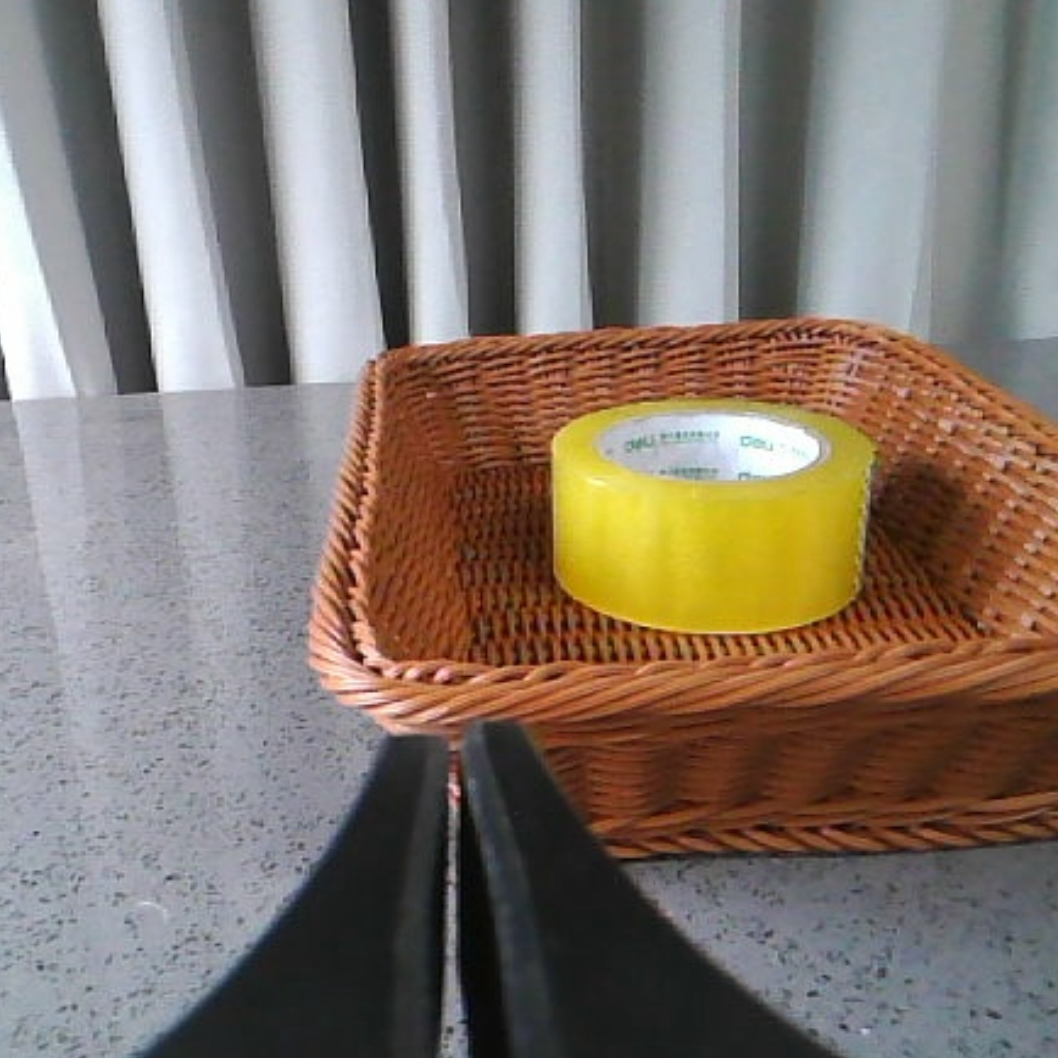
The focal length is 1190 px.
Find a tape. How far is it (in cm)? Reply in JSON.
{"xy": [705, 515], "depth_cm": 38.1}
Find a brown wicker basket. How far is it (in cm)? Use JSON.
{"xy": [917, 727], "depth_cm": 28.2}
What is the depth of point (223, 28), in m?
0.730
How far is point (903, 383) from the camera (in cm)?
50.4
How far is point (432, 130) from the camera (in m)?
0.725
